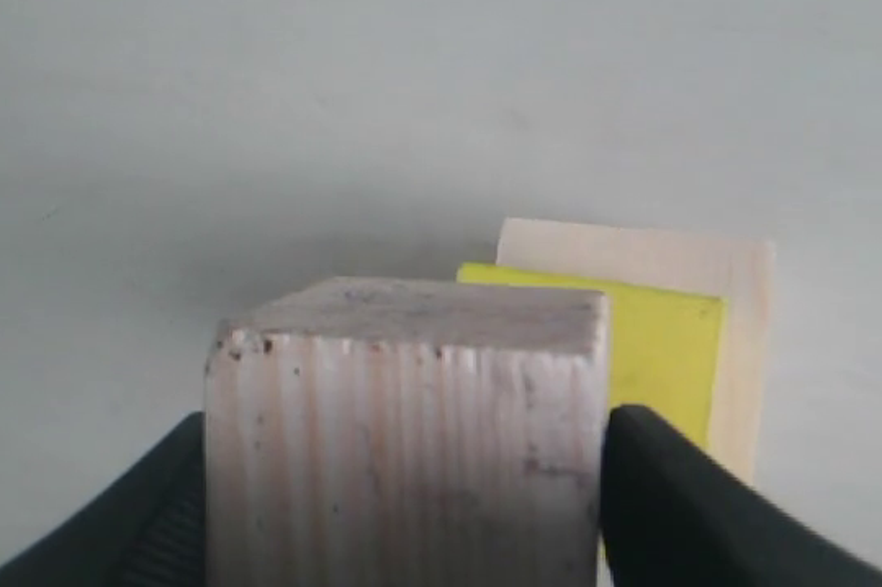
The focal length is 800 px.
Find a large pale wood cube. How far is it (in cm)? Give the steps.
Pixel: (405, 430)
Opposite edges: (208, 474), (598, 474)
Apparent size = 598 - 208 = 390 px
Real size ≈ 4.8 cm
Depth = focal length * real size / apparent size = 800 * 4.8 / 390 = 9.8 cm
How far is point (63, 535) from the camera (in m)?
0.084
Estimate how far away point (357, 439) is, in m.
0.101
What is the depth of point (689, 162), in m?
0.317
